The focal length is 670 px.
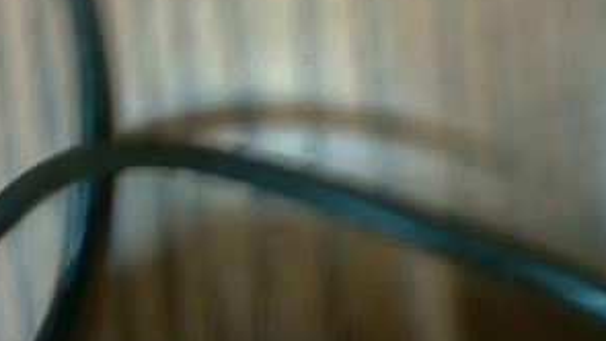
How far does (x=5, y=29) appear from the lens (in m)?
0.11

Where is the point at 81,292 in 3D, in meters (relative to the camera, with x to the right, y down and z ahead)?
(-0.036, 0.020, 0.113)

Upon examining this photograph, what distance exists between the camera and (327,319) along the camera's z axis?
10.4 centimetres

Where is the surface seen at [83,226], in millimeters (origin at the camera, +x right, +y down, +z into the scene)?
(-35, 9, 110)

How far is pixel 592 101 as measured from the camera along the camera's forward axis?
0.302 ft

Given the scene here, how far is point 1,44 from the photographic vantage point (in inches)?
4.39

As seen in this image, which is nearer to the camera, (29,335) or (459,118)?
(459,118)

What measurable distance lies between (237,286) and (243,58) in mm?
36

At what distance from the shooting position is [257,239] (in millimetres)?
105

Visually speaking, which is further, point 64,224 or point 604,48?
point 64,224

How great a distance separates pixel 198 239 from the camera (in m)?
0.11

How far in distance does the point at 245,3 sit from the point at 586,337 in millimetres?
71

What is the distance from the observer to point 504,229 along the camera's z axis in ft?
0.32

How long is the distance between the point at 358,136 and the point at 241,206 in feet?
0.07

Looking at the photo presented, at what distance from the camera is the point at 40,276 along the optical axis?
116 mm

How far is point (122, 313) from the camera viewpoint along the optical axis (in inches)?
4.39

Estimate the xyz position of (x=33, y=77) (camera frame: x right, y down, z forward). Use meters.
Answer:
(-0.044, -0.015, 0.111)

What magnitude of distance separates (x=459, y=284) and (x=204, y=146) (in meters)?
0.04

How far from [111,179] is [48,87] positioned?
0.02 meters

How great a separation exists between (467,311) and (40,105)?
7.5 cm
